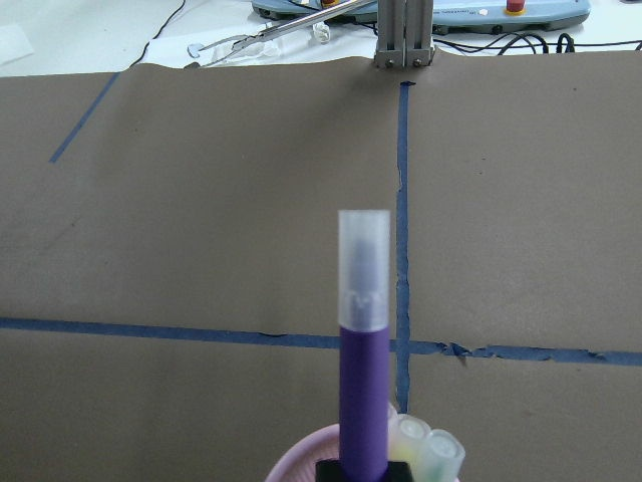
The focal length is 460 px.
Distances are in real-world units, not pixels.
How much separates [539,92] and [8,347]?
0.571 m

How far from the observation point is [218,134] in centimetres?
53.3

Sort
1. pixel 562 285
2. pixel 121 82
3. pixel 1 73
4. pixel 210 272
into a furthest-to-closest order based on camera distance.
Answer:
pixel 1 73, pixel 121 82, pixel 210 272, pixel 562 285

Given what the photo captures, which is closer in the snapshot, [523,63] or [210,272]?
[210,272]

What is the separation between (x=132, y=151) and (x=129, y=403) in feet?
1.001

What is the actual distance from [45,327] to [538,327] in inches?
15.31

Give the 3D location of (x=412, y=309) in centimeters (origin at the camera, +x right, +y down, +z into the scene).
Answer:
(6.9, 5.4, 35.5)

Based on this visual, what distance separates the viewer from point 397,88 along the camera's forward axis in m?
0.549

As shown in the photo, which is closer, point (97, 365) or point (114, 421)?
point (114, 421)

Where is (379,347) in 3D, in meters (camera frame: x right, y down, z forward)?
(0.017, 0.032, 0.136)

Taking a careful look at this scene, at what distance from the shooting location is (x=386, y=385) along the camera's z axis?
14.0 centimetres

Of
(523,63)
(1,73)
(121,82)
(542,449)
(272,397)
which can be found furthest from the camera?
(1,73)

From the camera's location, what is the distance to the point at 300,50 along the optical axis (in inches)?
33.64

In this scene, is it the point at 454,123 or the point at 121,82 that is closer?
the point at 454,123

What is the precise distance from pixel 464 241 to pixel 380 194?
92 millimetres

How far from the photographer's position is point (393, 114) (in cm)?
51.7

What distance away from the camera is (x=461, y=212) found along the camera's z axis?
0.413m

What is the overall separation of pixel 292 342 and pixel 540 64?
0.445 meters

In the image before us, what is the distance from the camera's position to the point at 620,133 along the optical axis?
0.456m

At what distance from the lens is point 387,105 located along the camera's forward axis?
1.736 feet

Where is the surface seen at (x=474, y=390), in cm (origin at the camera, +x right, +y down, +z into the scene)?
(10.2, 10.1, 31.0)

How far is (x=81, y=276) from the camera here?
41.7 centimetres

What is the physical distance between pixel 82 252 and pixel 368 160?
0.952ft
